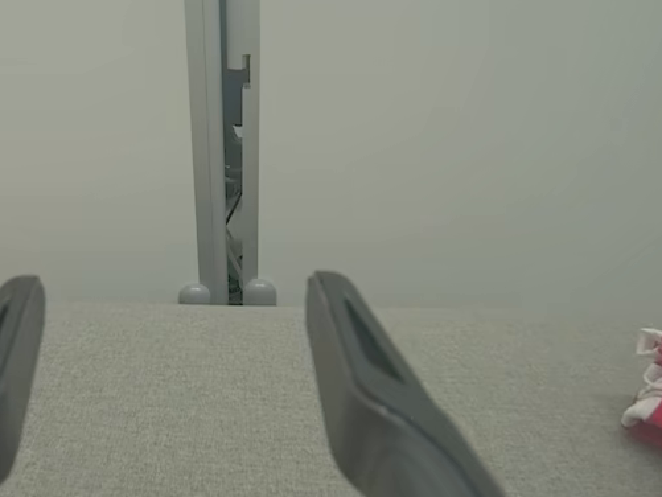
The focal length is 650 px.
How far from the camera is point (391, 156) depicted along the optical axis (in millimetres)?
712

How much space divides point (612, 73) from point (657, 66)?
0.04 meters

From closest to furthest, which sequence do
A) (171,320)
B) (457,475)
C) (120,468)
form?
(457,475), (120,468), (171,320)

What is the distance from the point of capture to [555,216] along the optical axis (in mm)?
760

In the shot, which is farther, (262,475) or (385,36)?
(385,36)

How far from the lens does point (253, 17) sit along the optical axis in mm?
635

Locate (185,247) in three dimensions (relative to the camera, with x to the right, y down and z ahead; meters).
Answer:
(-0.161, 0.001, 0.721)

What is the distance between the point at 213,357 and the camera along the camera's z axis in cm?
39.3

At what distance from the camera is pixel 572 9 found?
0.67m

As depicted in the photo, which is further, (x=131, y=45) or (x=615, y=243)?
(x=615, y=243)

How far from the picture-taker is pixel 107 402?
33.8cm

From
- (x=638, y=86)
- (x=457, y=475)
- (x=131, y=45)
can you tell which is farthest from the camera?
(x=638, y=86)

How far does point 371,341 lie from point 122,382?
295 millimetres

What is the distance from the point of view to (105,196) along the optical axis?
26.76 inches

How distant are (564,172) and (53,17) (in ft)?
1.79

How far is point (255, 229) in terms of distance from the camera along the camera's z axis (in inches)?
28.83

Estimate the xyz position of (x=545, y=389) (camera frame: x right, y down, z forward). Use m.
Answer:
(0.109, 0.073, 0.393)

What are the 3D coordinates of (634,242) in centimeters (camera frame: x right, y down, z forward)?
(30.9, -0.9, 78.1)

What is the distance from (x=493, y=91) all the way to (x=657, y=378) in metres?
0.40

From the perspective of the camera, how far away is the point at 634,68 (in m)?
0.70

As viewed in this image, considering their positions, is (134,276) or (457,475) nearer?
(457,475)

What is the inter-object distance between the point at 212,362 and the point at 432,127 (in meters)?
0.41

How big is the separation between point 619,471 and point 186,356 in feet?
0.71
